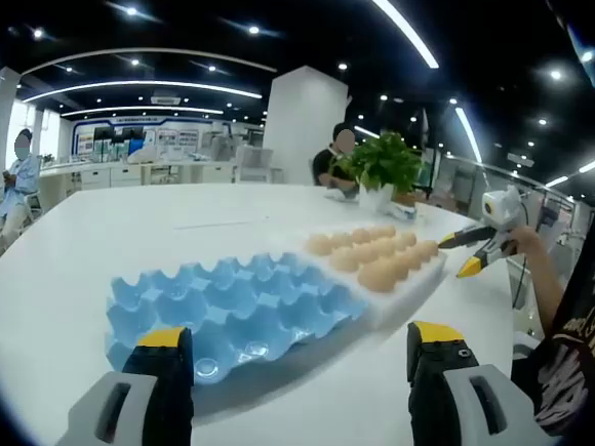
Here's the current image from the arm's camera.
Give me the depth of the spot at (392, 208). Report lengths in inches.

33.2 in.

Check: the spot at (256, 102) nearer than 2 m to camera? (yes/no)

No.

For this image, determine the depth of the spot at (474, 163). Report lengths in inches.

168.6 in.

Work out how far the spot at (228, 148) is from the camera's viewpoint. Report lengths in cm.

329.5 cm.

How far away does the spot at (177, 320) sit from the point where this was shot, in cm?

15.4 cm.

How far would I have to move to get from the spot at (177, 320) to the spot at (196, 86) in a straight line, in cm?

549.3 cm.

